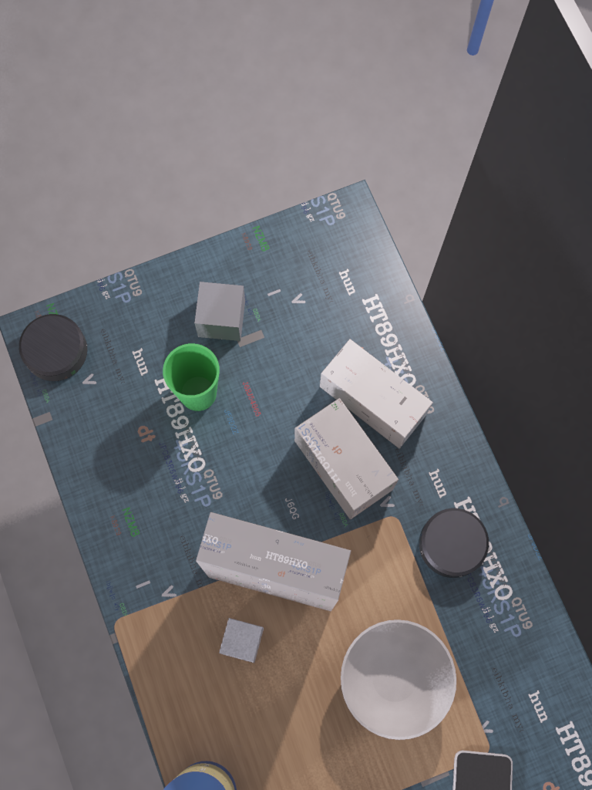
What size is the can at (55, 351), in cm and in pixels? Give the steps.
Actual size ≈ 8.9 cm
Edge pixels: (34, 319), (71, 375)
Size in the image = √((71 - 34)² + (375 - 319)²) = 67 px
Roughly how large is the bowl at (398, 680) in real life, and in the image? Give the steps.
Actual size ≈ 13.8 cm
Edge pixels: (356, 638), (440, 722)
Size in the image = √((440 - 356)² + (722 - 638)²) = 119 px
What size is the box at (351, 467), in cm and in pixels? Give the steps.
Actual size ≈ 13.3 cm
Edge pixels: (314, 415), (376, 502)
Size in the image = √((376 - 314)² + (502 - 415)²) = 107 px
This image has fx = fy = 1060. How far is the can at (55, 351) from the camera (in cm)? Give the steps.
Depth = focal length × actual size / size in the image = 1060 × 8.9 / 67 = 140.8 cm
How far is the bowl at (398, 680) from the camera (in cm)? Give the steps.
Depth = focal length × actual size / size in the image = 1060 × 13.8 / 119 = 122.9 cm
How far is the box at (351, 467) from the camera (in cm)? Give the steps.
Depth = focal length × actual size / size in the image = 1060 × 13.3 / 107 = 131.8 cm
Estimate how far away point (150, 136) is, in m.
2.472
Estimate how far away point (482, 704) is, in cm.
131.0
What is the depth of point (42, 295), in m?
2.369
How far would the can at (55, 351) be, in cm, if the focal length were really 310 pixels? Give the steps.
Depth = focal length × actual size / size in the image = 310 × 8.9 / 67 = 41.2 cm
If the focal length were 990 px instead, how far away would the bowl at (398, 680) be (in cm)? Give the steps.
Depth = focal length × actual size / size in the image = 990 × 13.8 / 119 = 114.8 cm
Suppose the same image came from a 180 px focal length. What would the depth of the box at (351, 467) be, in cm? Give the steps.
Depth = focal length × actual size / size in the image = 180 × 13.3 / 107 = 22.4 cm
